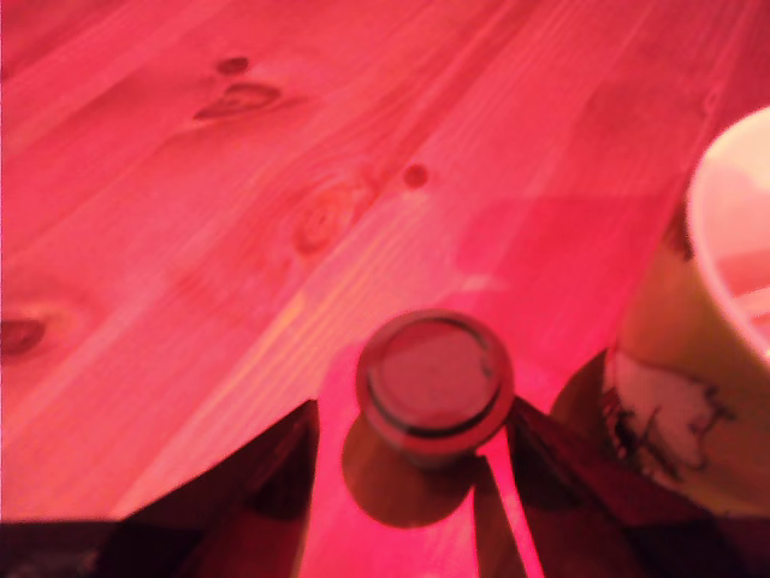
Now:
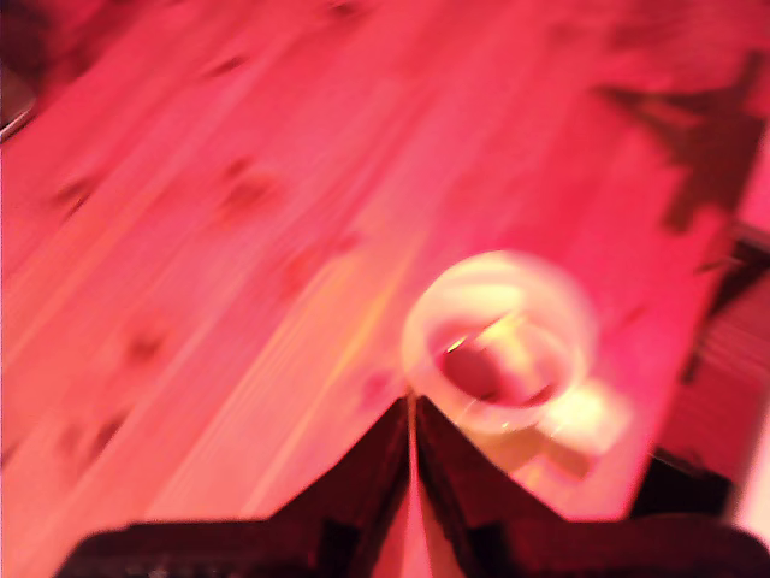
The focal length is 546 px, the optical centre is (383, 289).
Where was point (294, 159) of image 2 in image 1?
[325, 59]
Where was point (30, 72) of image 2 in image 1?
out of view
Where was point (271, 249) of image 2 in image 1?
[281, 178]
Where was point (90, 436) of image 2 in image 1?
out of view
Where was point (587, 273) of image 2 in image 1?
out of view
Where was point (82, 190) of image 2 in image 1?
out of view
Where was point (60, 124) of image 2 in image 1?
out of view
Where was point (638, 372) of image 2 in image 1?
out of view
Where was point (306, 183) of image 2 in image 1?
[344, 90]
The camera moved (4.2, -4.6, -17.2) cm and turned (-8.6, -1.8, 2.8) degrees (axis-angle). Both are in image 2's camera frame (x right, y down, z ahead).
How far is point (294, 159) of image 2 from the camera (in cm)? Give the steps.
In image 1: (325, 59)
Lens distortion: small
Corrected for the turn = (325, 59) rotated by (8.6, 1.8, -2.8) degrees = (324, -41)
Shift in y = -41 − 159 = -200 px
Pixels from centre = -41 − 289 = -330 px
Depth = (focal length × move down − pixels from centre × move ahead) / shift = (546 × (-4.6) − (-330) × (-17.2)) / (-200) = (-2511.6 − 5676) / (-200) = -8187.6 / (-200) = 40.9 cm
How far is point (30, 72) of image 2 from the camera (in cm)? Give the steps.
In image 1: out of view, so can't triangulate
Depth ≈ 46.7 cm
